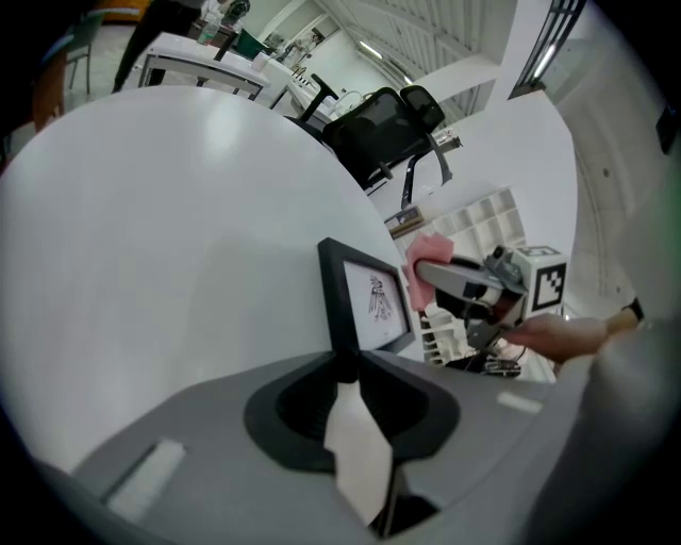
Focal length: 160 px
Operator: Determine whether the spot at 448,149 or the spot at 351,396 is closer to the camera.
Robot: spot at 351,396
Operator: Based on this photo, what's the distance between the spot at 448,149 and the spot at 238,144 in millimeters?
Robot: 1646
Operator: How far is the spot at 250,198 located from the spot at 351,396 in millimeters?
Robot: 176
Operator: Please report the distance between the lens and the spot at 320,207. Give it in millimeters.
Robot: 175
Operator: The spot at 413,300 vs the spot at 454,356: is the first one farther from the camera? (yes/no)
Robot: No.
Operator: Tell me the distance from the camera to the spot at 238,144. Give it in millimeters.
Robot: 109
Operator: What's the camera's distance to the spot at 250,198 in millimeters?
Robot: 106
